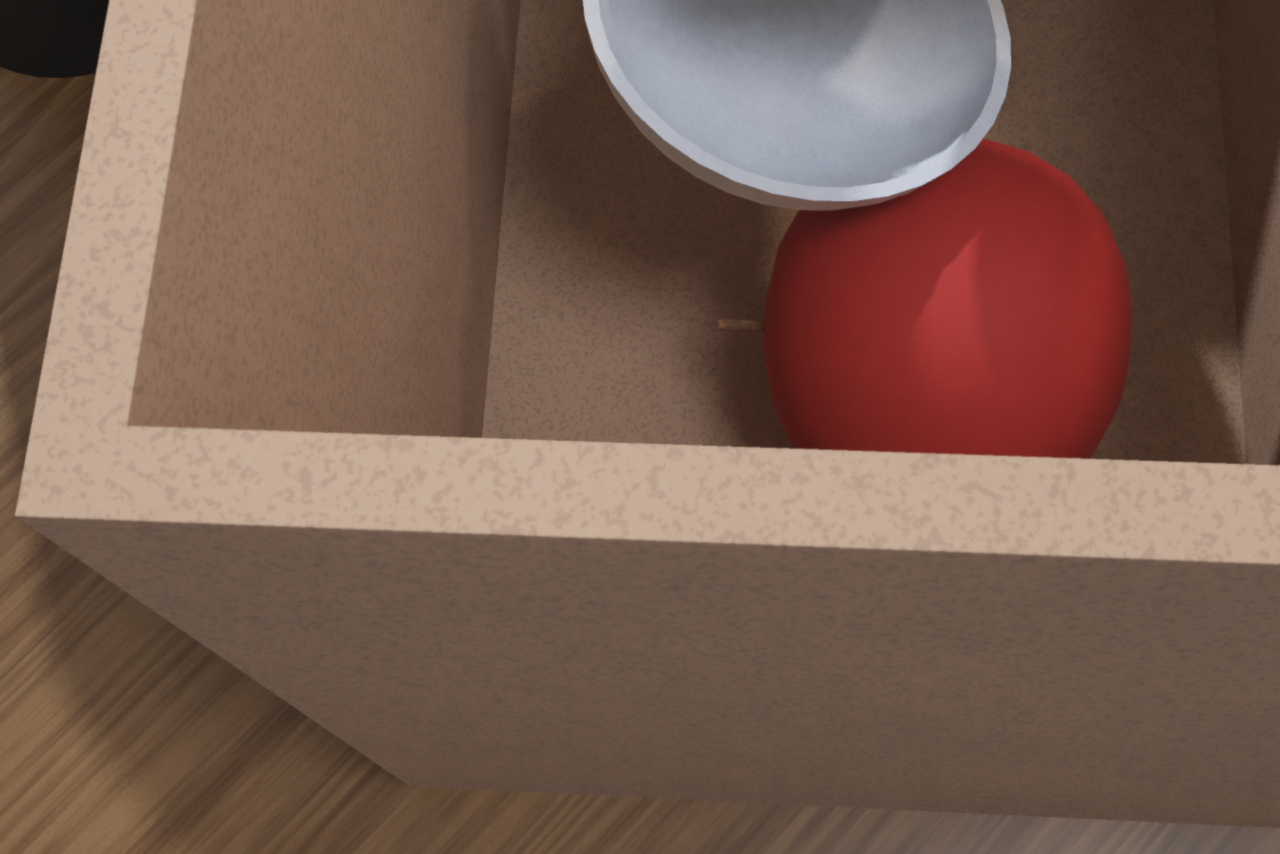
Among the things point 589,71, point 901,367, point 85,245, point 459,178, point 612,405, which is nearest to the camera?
point 85,245

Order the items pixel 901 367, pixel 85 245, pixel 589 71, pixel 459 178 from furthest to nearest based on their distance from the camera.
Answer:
1. pixel 589 71
2. pixel 459 178
3. pixel 901 367
4. pixel 85 245

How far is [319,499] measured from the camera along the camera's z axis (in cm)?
16.5

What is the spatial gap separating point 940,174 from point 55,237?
235 mm

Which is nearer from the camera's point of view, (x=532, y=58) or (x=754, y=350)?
(x=754, y=350)

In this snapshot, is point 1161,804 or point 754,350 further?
point 754,350

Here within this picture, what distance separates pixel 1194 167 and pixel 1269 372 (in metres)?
0.07

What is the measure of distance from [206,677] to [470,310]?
4.16 inches

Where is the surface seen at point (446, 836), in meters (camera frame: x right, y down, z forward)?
(-0.043, 0.092, 0.369)

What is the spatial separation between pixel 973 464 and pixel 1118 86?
287 millimetres

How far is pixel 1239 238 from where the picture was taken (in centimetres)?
39.7

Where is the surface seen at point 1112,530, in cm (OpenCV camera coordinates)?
(4.6, 1.0, 16.0)

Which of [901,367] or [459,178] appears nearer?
[901,367]

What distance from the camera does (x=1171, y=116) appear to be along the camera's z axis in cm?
41.6

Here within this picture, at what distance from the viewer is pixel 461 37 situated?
351 millimetres

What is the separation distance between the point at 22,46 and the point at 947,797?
295 mm

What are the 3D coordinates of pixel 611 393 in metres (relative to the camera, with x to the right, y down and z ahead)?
(-0.007, -0.008, 0.399)

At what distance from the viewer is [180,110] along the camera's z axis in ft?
0.59

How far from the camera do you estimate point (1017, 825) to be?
0.36 meters

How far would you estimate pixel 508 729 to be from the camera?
11.19 inches

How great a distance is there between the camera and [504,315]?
0.41 metres

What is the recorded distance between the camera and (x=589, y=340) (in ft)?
1.32

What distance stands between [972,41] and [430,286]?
12.1cm
